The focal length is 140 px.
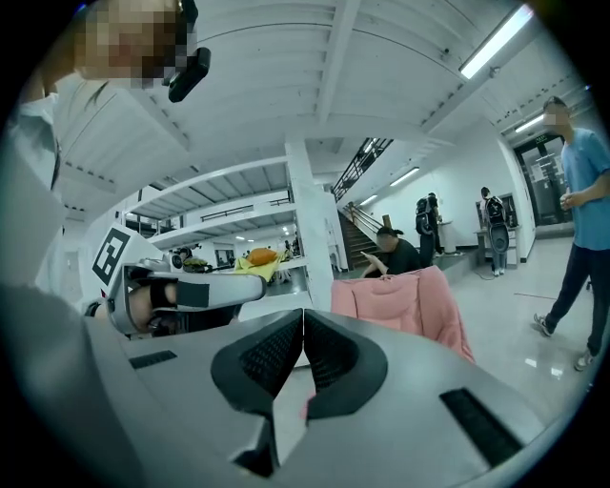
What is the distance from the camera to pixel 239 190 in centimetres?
149.7

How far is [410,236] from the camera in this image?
13.194 feet

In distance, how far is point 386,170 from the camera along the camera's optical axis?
3806 millimetres

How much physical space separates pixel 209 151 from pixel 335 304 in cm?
245.1

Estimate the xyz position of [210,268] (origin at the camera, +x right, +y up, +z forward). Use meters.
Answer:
(-1.106, -0.313, 1.473)

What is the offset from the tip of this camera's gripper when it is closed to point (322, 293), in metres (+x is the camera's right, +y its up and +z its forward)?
(0.184, -0.498, 1.365)

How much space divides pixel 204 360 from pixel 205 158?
8.215 ft

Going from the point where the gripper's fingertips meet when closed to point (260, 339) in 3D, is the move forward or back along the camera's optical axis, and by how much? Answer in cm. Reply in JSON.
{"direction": "back", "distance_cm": 4.2}

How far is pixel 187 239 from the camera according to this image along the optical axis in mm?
1267

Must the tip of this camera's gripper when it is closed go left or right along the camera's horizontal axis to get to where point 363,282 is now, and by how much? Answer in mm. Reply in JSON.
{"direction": "right", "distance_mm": 352}

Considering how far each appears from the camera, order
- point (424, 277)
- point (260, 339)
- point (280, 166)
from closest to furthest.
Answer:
1. point (260, 339)
2. point (424, 277)
3. point (280, 166)

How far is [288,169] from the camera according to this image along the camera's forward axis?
1.128 meters

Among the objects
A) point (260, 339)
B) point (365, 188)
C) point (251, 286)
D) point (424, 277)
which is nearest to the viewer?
point (260, 339)

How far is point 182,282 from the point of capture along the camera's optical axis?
96mm

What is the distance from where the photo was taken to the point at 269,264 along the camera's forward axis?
1.013m

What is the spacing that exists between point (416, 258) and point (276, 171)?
1.579 meters

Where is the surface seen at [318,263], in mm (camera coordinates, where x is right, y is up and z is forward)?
(136, -236, 1507)

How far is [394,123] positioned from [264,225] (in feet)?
8.887

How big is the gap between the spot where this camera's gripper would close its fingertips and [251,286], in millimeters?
46

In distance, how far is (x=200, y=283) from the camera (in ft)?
0.332

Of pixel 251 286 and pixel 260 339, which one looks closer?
pixel 260 339

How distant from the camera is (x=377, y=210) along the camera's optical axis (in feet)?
15.900

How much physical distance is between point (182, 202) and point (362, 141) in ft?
15.190

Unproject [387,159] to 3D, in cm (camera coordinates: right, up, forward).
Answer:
(220.8, 221.4, 329.6)

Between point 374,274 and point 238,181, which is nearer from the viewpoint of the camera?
point 238,181

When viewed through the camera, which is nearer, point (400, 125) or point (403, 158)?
point (400, 125)

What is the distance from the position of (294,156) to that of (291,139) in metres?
0.297
